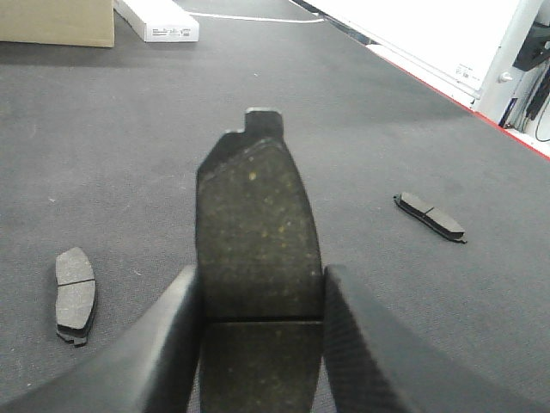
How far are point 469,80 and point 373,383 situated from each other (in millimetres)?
1124

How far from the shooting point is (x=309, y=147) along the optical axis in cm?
73.1

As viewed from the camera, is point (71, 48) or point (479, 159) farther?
point (71, 48)

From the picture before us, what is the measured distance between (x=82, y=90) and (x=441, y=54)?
2.892 ft

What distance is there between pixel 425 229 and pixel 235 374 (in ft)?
1.703

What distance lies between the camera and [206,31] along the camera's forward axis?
1.190m

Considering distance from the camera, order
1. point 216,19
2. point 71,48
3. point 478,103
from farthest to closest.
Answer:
point 216,19, point 478,103, point 71,48

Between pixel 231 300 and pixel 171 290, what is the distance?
18mm

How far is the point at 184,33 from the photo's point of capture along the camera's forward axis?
1.067 metres

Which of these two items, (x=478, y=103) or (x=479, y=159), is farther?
(x=478, y=103)

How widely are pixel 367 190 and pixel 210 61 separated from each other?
1.794 ft

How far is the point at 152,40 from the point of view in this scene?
103.2 cm

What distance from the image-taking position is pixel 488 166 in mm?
782

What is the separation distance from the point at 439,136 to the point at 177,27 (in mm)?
667

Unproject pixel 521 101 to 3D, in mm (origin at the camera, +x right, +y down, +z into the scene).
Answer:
(977, -326, 1621)

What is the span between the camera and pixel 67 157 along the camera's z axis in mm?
591

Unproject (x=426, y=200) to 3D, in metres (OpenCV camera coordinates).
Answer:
(0.248, 0.019, 0.649)

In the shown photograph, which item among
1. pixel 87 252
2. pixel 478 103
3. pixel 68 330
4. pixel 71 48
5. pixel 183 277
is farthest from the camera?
pixel 478 103

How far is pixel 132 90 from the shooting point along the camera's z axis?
79.8cm

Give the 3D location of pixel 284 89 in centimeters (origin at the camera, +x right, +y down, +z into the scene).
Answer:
(4.4, -21.8, 93.7)

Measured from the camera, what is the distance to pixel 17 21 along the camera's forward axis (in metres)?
0.868

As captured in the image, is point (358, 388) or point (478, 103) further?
point (478, 103)

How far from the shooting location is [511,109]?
1644 mm
